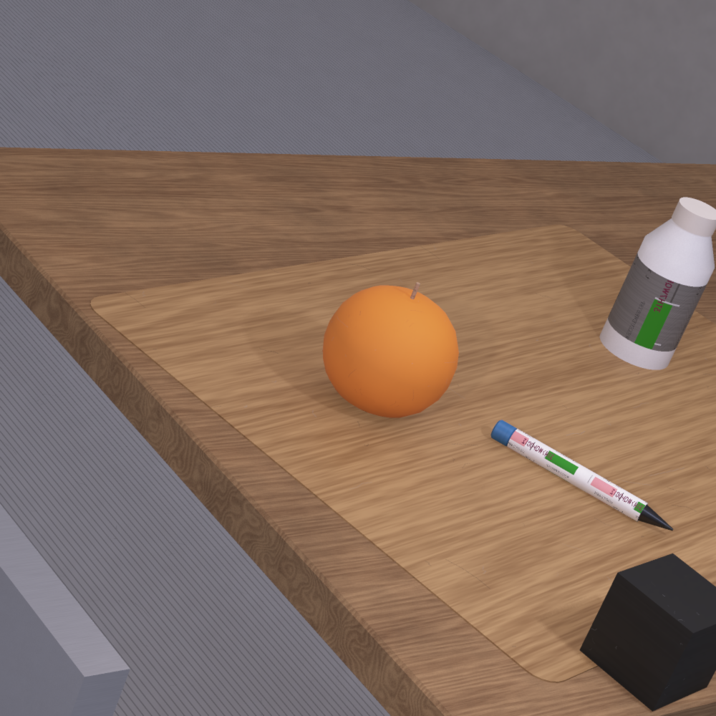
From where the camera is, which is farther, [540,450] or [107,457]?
[107,457]

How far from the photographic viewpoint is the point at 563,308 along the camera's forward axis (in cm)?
146.3

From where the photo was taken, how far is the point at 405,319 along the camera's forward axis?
1192 millimetres

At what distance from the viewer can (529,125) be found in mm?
3936

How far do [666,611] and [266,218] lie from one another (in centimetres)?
48.8

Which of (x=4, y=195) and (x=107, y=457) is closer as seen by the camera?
(x=4, y=195)

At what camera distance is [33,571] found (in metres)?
0.80

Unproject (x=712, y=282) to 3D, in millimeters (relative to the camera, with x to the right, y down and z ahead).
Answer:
(273, -58, 1609)

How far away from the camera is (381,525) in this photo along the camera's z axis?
1.12 metres

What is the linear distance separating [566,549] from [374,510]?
0.12 meters

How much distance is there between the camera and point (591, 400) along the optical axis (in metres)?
1.35

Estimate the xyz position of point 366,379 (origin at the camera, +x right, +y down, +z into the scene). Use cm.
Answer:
(0.5, 1.2, 119.2)

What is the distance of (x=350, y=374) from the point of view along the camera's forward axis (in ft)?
3.92

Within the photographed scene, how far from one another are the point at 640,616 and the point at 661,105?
3.04 m

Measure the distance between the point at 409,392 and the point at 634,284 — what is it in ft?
0.90

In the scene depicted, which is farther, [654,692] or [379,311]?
[379,311]

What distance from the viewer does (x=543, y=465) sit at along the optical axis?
1.24 m
